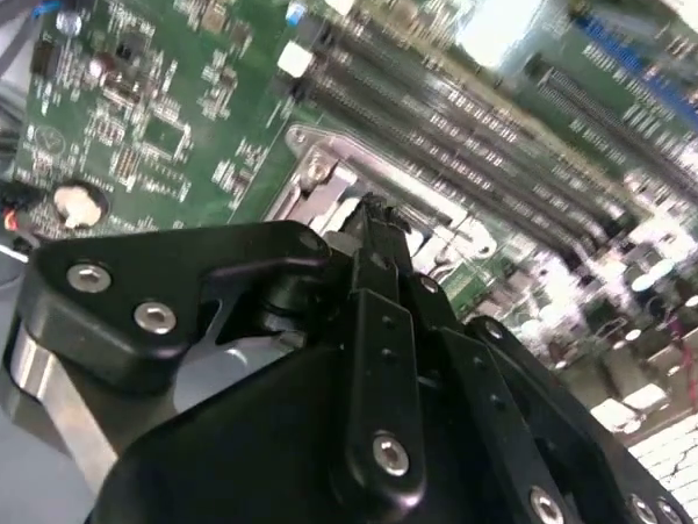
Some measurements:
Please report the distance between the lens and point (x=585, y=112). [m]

0.162 m

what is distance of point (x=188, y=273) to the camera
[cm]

8.1 cm

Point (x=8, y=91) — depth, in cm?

18.7 cm

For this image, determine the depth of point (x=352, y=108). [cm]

16.8 cm

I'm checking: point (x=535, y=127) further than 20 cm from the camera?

no

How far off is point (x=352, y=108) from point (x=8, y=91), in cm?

14.5 cm

